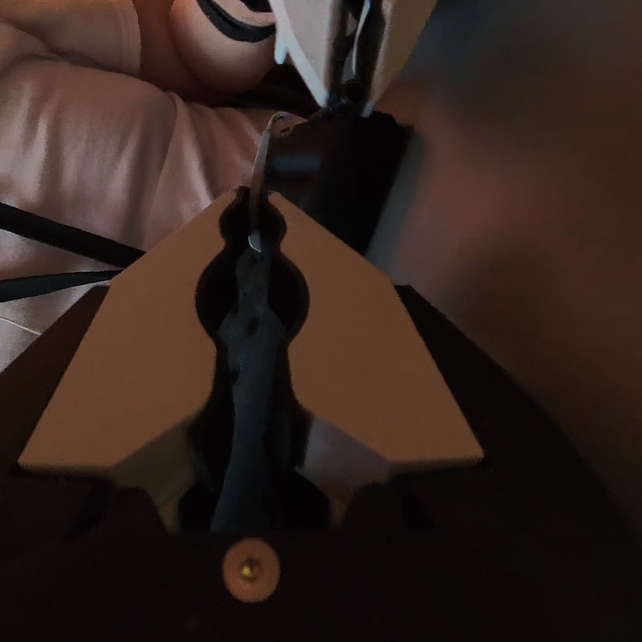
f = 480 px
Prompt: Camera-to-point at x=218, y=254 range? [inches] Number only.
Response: 4.0

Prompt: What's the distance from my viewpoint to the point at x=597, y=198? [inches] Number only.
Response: 4.3

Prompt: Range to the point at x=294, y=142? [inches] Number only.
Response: 8.2

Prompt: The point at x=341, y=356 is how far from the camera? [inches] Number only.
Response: 3.3

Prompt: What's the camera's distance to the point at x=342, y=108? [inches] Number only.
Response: 4.5

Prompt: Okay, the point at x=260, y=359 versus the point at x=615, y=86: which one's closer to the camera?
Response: point at x=615, y=86

